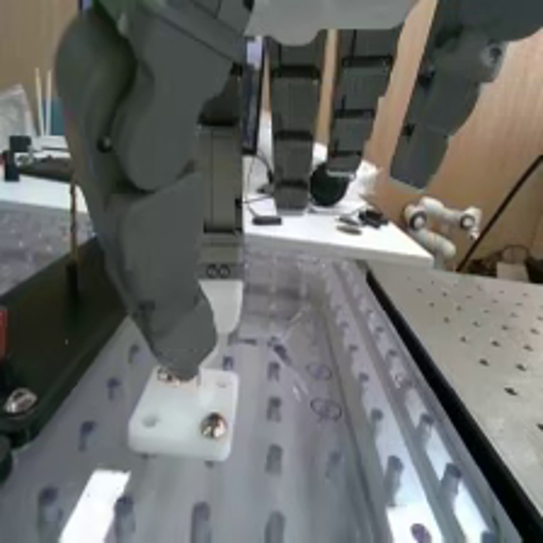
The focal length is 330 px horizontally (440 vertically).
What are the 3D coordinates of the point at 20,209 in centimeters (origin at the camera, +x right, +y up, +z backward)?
(-47.7, 8.6, -61.6)

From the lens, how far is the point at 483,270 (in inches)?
109.27

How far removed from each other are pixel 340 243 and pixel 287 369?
1.641 feet

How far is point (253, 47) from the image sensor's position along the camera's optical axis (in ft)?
2.96

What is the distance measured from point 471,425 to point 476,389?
29 millimetres

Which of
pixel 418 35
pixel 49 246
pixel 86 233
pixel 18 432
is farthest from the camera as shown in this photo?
pixel 418 35

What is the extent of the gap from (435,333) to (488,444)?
9.1 centimetres

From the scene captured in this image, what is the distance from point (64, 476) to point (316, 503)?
88mm

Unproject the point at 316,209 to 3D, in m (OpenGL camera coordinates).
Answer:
(0.110, 0.122, -0.891)

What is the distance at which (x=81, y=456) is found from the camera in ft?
0.39

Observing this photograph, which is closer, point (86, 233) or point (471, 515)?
point (471, 515)

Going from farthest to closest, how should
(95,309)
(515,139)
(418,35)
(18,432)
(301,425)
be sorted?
1. (515,139)
2. (418,35)
3. (95,309)
4. (301,425)
5. (18,432)

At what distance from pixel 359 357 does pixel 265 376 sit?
0.06 m

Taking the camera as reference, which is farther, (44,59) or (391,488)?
(44,59)

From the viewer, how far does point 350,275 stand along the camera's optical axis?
31.7 centimetres

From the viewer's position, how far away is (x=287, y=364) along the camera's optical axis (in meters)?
0.18

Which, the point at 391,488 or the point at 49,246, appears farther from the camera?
the point at 49,246

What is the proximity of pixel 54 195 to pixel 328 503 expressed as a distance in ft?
2.49

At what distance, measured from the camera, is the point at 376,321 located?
243 millimetres

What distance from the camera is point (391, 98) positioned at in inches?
97.16

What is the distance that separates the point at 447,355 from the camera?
0.22 metres

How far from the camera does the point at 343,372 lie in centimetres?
18.7

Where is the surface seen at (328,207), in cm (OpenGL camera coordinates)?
(15.1, 13.4, -94.1)
